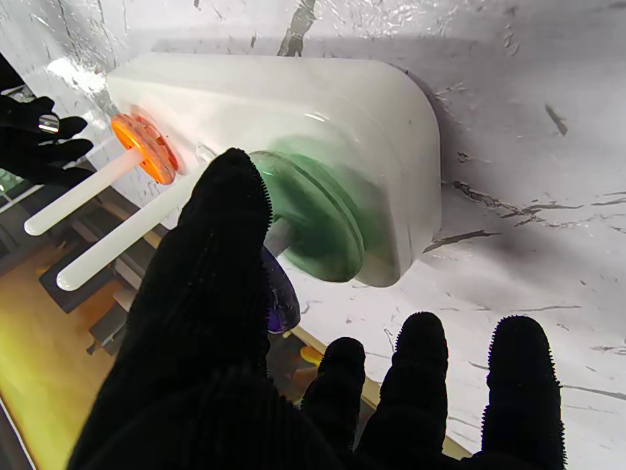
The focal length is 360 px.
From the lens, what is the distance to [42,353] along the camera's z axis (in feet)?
2.694

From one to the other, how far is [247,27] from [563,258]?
151mm

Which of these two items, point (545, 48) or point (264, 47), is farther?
point (264, 47)

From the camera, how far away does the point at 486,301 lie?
165mm

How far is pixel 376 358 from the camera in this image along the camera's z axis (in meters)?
0.334

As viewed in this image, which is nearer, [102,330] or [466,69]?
[466,69]

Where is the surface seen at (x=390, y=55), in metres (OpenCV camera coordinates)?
(0.025, -0.057, 0.116)

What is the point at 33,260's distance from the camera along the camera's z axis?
100.6 cm

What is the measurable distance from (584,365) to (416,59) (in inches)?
5.50

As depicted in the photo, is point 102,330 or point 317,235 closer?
point 317,235

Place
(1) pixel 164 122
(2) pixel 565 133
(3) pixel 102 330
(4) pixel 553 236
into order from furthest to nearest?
(3) pixel 102 330 → (1) pixel 164 122 → (4) pixel 553 236 → (2) pixel 565 133

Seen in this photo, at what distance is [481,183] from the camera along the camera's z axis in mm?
124

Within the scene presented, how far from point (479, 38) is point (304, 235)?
7.9 centimetres

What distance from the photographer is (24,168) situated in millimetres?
332

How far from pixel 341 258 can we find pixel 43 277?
1114 mm

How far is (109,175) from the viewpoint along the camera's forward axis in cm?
21.7

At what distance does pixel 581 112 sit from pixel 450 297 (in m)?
0.112

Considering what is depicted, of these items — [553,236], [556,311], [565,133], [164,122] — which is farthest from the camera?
[164,122]

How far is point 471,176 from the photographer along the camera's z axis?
0.126m

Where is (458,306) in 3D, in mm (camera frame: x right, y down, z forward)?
(74, 36, 183)

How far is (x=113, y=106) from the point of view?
0.382 m

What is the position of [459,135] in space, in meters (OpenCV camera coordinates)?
(0.048, -0.032, 0.118)

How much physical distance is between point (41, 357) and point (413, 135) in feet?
3.318
